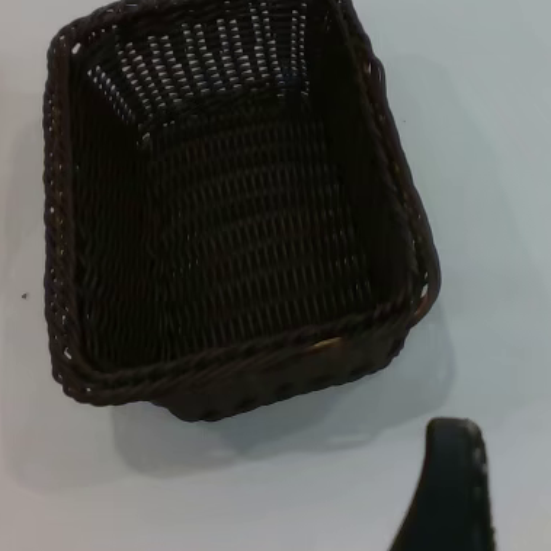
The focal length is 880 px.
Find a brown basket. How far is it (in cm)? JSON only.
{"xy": [243, 263], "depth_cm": 59.6}
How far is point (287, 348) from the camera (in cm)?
44.1
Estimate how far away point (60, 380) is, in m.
0.449
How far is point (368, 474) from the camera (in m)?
0.518
